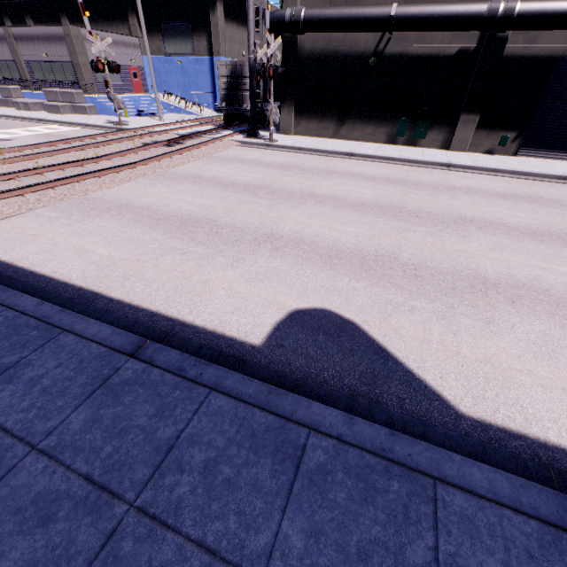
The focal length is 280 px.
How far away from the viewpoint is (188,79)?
31.5 meters

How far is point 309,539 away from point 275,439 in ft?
2.78

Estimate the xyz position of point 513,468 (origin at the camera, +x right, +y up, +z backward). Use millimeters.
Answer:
(2447, -1966, -3018)

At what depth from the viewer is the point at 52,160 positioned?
12578 millimetres

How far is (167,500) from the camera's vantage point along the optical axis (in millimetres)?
2527

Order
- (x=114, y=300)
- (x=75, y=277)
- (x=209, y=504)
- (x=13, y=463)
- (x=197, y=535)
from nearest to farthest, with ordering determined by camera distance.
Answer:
(x=197, y=535) < (x=209, y=504) < (x=13, y=463) < (x=114, y=300) < (x=75, y=277)

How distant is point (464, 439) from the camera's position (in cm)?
324

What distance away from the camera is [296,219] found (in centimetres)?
849

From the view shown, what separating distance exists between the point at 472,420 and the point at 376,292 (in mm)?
2634

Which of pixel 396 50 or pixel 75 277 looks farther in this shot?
pixel 396 50

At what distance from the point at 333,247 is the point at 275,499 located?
5.52 meters

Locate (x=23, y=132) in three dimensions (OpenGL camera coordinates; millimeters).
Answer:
(-17398, 10107, -18969)

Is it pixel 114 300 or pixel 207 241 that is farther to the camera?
pixel 207 241

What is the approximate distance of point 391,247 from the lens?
23.6 feet

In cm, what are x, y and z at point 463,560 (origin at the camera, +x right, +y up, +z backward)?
(144, -222, -227)

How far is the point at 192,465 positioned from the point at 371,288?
14.2 ft

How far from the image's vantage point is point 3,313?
4.40 m

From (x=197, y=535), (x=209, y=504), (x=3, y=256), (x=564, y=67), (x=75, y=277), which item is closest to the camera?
(x=197, y=535)

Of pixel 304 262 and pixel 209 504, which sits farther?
pixel 304 262

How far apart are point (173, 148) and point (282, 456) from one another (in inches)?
664

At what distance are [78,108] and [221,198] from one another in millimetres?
26220

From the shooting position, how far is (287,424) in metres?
3.12

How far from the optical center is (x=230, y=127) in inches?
874
